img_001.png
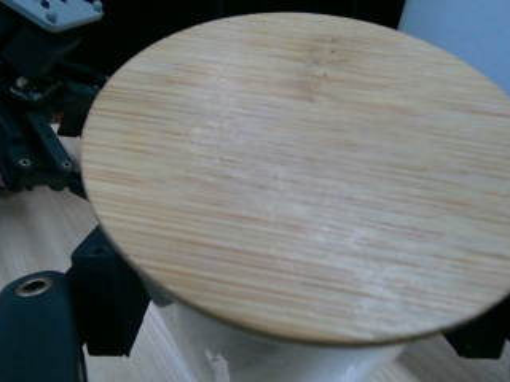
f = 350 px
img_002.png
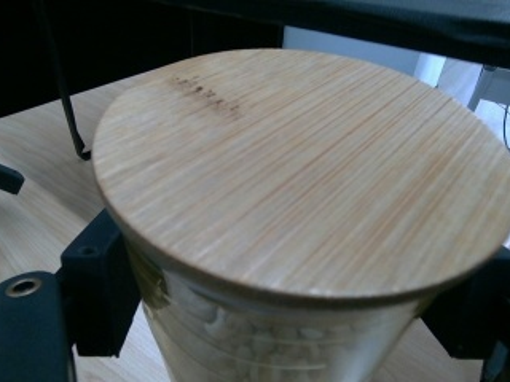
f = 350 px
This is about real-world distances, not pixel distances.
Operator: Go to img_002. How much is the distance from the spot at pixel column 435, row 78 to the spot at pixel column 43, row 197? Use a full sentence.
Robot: The spot at pixel column 435, row 78 and the spot at pixel column 43, row 197 are 238.4 cm apart.
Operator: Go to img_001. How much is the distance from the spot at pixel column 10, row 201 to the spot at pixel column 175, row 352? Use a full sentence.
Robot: A straight line from the spot at pixel column 10, row 201 to the spot at pixel column 175, row 352 would be 20.0 cm long.
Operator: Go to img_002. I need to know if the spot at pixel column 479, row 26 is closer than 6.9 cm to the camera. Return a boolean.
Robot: false
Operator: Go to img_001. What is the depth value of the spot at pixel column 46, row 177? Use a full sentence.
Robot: Along the camera's viewing axis, the spot at pixel column 46, row 177 is 19.2 cm out.
